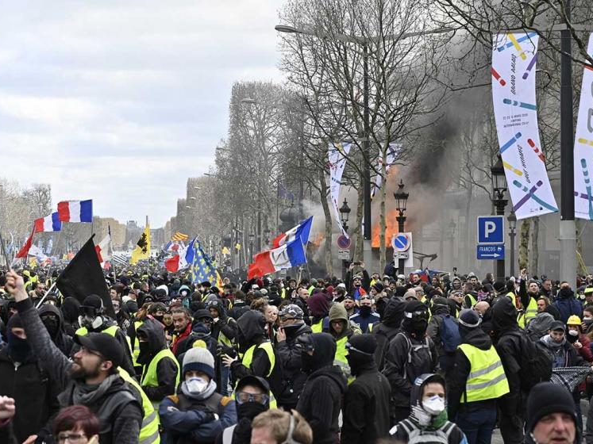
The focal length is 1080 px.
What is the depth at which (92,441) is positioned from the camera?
440 cm

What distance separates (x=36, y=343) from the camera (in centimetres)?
584

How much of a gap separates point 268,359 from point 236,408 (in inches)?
91.1

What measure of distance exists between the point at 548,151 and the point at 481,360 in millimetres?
33655

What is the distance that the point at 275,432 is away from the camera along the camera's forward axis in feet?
13.7

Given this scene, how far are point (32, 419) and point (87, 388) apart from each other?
109 cm

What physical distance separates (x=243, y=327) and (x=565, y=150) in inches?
359

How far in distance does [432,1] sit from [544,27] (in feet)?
39.7

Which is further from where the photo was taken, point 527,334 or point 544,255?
point 544,255

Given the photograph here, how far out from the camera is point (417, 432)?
5.65m

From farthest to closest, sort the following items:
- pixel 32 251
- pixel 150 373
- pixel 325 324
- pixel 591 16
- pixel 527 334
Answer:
pixel 32 251 → pixel 591 16 → pixel 325 324 → pixel 527 334 → pixel 150 373

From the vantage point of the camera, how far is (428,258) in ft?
180

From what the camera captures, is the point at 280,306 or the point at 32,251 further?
the point at 32,251

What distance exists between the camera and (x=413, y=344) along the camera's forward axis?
8661mm

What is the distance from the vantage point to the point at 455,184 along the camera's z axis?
52.9 metres

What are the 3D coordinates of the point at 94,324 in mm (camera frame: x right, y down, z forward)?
(-1478, 751, 7936)

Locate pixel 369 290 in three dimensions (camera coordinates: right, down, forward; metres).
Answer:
(1.33, 1.25, 19.67)

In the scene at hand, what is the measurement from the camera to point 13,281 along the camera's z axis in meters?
5.64

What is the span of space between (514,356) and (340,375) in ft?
8.18

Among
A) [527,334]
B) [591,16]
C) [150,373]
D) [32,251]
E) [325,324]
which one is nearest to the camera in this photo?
[150,373]

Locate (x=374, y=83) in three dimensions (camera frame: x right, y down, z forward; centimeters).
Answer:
(241, -428, 3350)

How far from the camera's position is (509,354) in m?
8.58

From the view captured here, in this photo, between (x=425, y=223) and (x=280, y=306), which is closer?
(x=280, y=306)
